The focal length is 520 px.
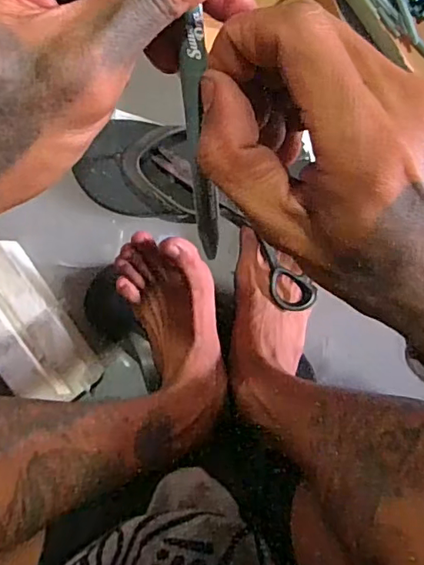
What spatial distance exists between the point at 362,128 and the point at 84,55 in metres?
0.078

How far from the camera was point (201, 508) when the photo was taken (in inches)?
16.87

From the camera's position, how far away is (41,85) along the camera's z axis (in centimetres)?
13.7

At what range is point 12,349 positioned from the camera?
0.598m

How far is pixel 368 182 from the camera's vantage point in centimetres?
14.3

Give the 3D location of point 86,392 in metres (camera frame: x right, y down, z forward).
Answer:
(-0.120, 0.101, 0.594)

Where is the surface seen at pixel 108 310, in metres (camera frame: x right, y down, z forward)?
(-0.110, 0.021, 0.632)

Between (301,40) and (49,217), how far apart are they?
21.38 inches

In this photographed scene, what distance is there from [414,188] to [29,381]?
20.43 inches

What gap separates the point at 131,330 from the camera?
0.631 meters

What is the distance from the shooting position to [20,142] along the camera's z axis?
5.74 inches

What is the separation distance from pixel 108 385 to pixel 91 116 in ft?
1.643

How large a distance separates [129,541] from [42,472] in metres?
0.071

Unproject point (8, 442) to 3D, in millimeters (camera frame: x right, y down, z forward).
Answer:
(-111, 84, 348)

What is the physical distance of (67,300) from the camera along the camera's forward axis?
62.6cm

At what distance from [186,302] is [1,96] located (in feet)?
1.337

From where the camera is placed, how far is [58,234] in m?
0.640

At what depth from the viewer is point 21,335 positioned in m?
0.593
